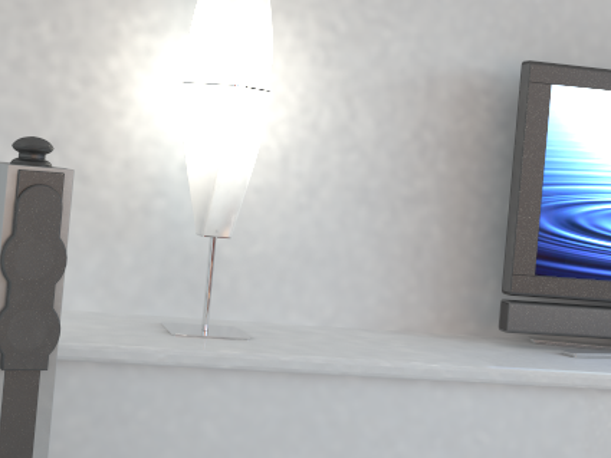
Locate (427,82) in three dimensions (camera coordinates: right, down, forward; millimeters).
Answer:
(407, -489, 4246)

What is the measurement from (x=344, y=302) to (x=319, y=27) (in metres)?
0.90

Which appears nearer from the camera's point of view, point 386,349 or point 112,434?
point 112,434

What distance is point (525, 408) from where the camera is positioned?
12.3 feet

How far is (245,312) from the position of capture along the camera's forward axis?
4143 mm

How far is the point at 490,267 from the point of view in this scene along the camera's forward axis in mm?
4349

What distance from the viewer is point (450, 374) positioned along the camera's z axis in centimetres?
364

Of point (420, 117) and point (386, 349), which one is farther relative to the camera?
point (420, 117)

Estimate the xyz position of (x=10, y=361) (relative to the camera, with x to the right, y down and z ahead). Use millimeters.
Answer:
(-700, 313, 3027)

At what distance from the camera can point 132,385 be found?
346 cm

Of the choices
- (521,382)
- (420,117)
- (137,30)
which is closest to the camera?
(521,382)

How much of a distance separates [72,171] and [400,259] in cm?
150

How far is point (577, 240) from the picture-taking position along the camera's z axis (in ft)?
13.6

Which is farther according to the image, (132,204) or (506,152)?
(506,152)

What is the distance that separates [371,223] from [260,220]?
0.37 m

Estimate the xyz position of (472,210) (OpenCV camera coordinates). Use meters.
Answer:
(0.56, -0.06, 4.32)

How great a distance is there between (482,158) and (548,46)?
0.45 meters

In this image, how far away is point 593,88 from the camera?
13.5ft

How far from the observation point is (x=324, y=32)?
13.6 feet

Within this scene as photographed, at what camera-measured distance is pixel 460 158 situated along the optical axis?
4.29 meters

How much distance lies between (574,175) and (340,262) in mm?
804

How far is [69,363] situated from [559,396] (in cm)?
142

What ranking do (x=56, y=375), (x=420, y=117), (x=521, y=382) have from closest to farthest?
1. (x=56, y=375)
2. (x=521, y=382)
3. (x=420, y=117)
